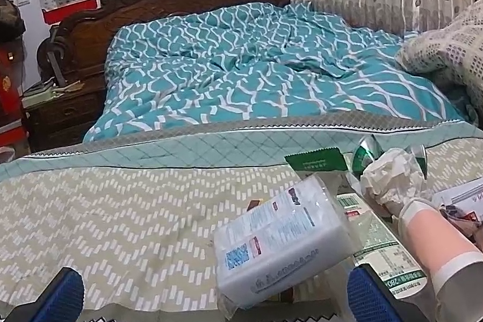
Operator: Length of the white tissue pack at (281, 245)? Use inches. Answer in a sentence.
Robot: I make the white tissue pack at (281, 245) about 3.7 inches.
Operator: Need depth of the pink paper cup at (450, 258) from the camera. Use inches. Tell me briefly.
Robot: Roughly 6.2 inches.
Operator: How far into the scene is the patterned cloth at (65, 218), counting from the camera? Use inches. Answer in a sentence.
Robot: The camera is 15.4 inches from the patterned cloth at (65, 218).
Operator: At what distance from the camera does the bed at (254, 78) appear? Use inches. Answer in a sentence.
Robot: It's 39.4 inches away.
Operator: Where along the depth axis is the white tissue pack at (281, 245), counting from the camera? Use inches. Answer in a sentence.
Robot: I'd say 8.1 inches.
